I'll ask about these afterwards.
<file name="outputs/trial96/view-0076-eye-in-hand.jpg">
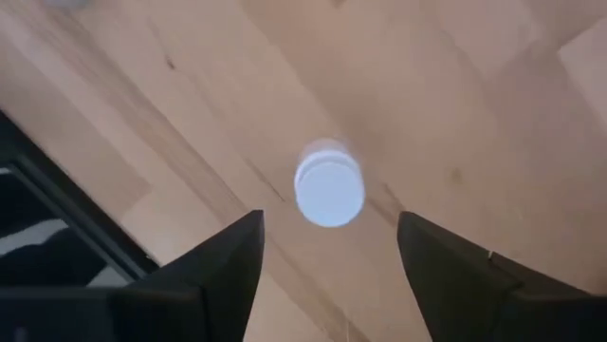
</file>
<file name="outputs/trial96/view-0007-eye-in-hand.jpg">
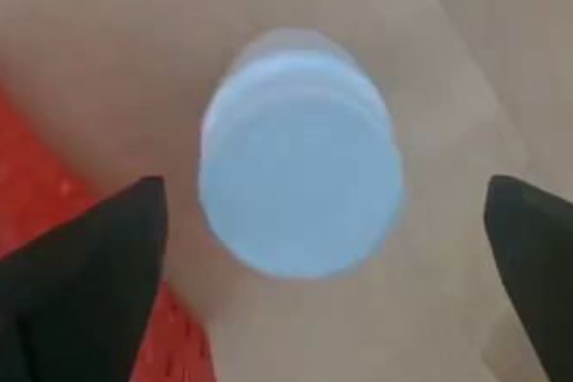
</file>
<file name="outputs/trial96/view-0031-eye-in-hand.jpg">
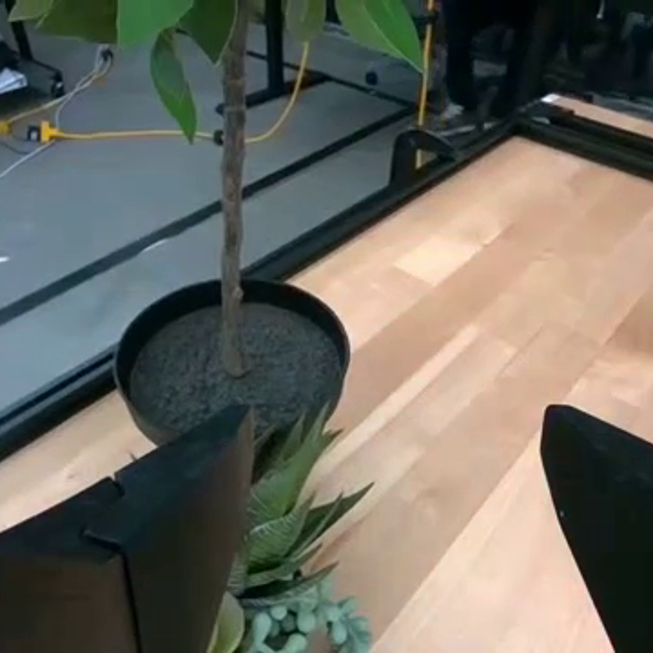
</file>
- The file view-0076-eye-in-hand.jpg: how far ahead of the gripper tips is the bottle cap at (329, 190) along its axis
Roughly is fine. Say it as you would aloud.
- fifty-one millimetres
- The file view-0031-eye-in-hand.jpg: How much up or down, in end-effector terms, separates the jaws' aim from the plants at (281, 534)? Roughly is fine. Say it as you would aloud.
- down: ninety-seven millimetres
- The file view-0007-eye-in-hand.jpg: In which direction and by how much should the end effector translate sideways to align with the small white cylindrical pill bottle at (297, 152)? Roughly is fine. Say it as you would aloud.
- left: six millimetres
